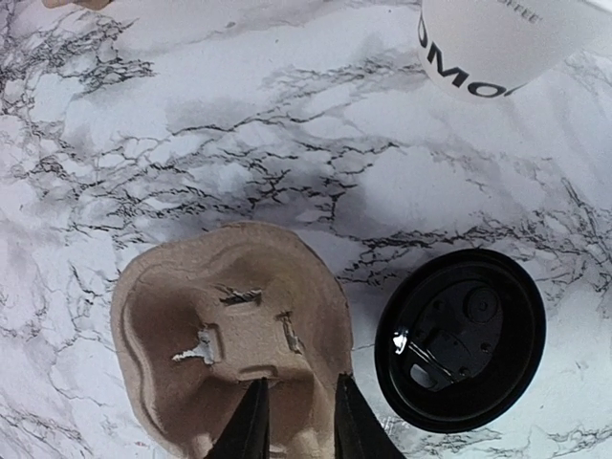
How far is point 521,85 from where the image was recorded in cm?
12.1

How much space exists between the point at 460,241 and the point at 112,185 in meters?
0.199

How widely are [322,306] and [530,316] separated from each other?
11.0cm

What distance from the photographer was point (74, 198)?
181 mm

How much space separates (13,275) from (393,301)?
0.265 meters

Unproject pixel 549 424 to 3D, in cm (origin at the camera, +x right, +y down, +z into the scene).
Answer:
(15.9, 12.4, 13.9)

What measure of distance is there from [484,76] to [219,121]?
0.136 m

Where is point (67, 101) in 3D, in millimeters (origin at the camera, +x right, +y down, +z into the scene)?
(-167, -90, 186)

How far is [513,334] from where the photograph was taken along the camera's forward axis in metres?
0.139

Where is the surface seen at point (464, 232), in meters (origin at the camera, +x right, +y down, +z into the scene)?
(0.085, 0.003, 0.153)

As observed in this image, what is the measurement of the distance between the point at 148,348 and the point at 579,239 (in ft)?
0.774

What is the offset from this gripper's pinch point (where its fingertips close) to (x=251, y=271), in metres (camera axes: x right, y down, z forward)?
(-0.022, -0.033, 0.049)

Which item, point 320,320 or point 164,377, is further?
point 164,377

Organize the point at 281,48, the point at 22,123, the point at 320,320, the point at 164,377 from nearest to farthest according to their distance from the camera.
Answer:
the point at 320,320 < the point at 164,377 < the point at 281,48 < the point at 22,123

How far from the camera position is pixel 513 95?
15.3cm

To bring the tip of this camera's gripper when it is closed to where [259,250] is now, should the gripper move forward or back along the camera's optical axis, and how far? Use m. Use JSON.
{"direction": "forward", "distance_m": 0.028}

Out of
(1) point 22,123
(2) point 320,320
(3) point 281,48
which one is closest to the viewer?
(2) point 320,320

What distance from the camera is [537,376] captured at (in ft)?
0.470

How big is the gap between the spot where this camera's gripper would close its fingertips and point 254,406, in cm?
2.3

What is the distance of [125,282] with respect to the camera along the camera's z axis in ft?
0.413

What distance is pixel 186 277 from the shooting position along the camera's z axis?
0.423 ft

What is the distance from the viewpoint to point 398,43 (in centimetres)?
16.2

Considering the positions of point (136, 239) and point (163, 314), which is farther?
point (136, 239)

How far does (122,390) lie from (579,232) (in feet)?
0.964

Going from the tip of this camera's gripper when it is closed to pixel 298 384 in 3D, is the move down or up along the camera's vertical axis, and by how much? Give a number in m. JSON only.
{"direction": "down", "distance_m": 0.027}

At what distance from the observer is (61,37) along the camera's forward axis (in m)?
0.193

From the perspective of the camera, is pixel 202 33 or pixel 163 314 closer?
pixel 163 314
